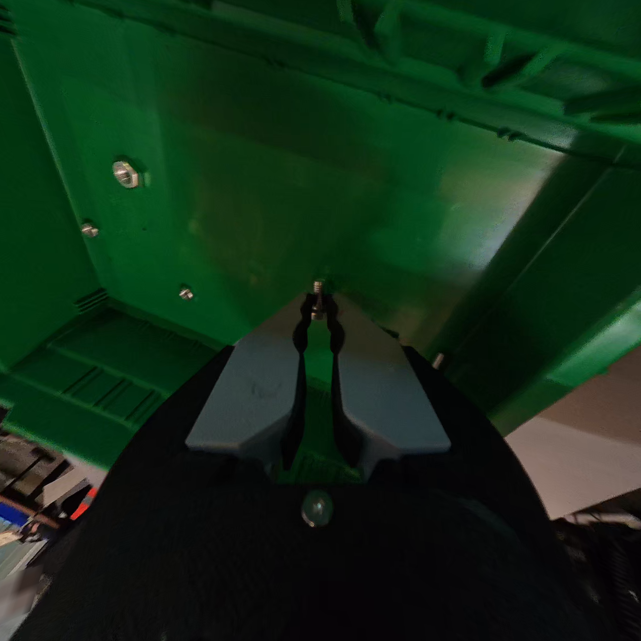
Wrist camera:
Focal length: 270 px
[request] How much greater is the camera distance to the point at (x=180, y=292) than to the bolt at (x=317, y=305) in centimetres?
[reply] 5.0
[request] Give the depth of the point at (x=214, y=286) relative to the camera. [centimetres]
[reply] 18.3
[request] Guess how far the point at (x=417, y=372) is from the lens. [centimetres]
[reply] 8.5
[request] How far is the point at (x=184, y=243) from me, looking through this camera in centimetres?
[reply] 16.9
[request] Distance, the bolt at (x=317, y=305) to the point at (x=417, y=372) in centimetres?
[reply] 6.8
